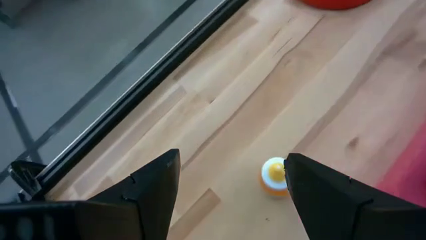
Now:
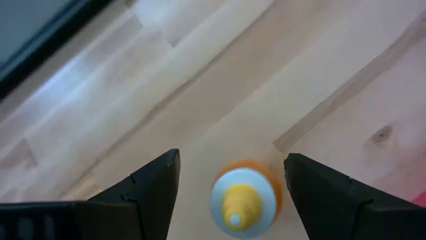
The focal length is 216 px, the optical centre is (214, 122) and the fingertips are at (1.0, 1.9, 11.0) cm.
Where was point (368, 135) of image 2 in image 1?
[345, 144]
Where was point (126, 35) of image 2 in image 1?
[176, 99]
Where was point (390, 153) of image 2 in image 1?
[359, 154]
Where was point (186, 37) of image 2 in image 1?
[217, 96]
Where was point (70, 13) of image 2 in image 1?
[137, 91]
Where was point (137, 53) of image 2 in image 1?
[184, 110]
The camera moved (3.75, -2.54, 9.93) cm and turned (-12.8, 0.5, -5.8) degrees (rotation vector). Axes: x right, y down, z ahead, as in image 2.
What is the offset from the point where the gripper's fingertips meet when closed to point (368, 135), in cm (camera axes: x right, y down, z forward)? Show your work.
In image 1: (345, 144)
Lens distortion: small
Corrected for the turn = (345, 144) rotated by (12.8, -0.5, 5.8) degrees = (341, 109)
Disparity in x = 341 - 368 = -27 px
Pixels from centre = 341 - 214 = 127 px
Depth = (focal length · move right - pixels from centre · move ahead) / disparity = (216 · 3.75 - 127 · 9.93) / (-27) = (810 - 1261.11) / (-27) = -451.11 / (-27) = 16.7 cm
Right of the camera = (x - centre x) · depth / focal length = (368 - 214) · 16.7 / 216 = 11.9 cm
Down from the camera = (y - centre y) · depth / focal length = (135 - 122) · 16.7 / 216 = 1.0 cm
Offset = (right, down, depth) - fingertips = (11.9, 1.0, 16.7) - (1.0, 1.9, 11.0) = (10.9, -0.9, 5.7) cm
Between the fingers? no
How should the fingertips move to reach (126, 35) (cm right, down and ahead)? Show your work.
In image 1: (176, 99)
Lens distortion: small
Corrected for the turn = (176, 99) rotated by (12.8, -0.5, 5.8) degrees = (177, 44)
Disparity in x = 177 - 126 = 51 px
Pixels from centre = 177 - 214 = -37 px
Depth = (focal length · move right - pixels from centre · move ahead) / disparity = (216 · 3.75 - (-37) · 9.93) / 51 = (810 - (-367.41)) / 51 = 1177.41 / 51 = 23.1 cm
Right of the camera = (x - centre x) · depth / focal length = (126 - 214) · 23.1 / 216 = -9.4 cm
Down from the camera = (y - centre y) · depth / focal length = (35 - 122) · 23.1 / 216 = -9.3 cm
Offset = (right, down, depth) - fingertips = (-9.4, -9.3, 23.1) - (1.0, 1.9, 11.0) = (-10.4, -11.2, 12.1) cm
Between the fingers? no
